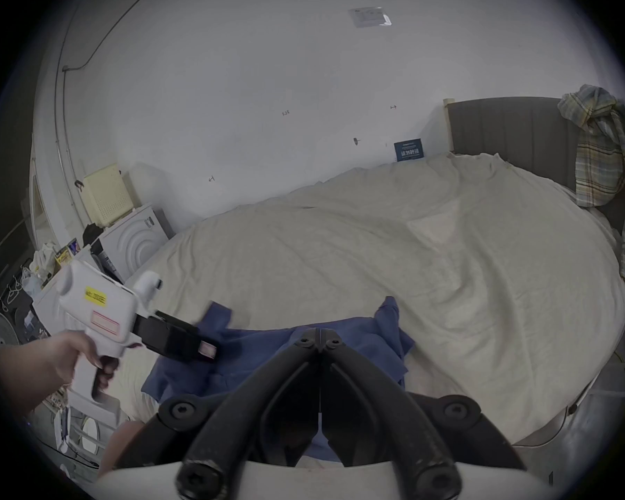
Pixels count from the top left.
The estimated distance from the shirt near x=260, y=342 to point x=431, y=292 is 27.4 cm.
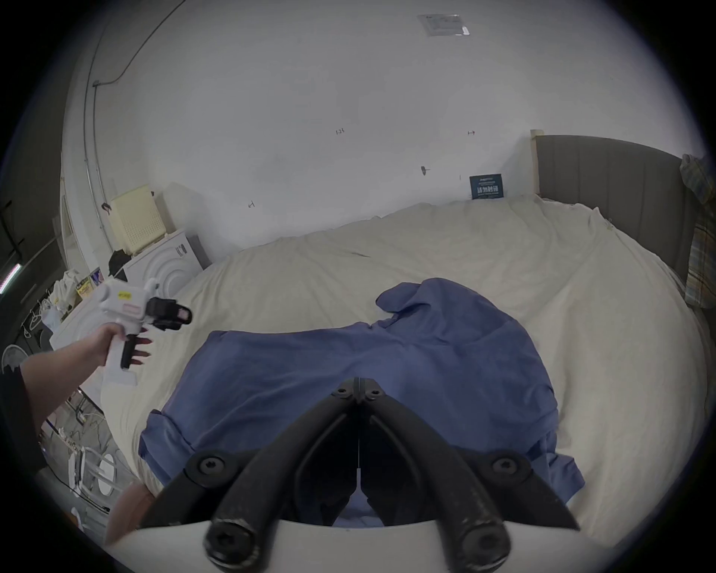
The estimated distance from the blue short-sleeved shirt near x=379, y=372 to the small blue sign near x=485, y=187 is 103.3 cm.
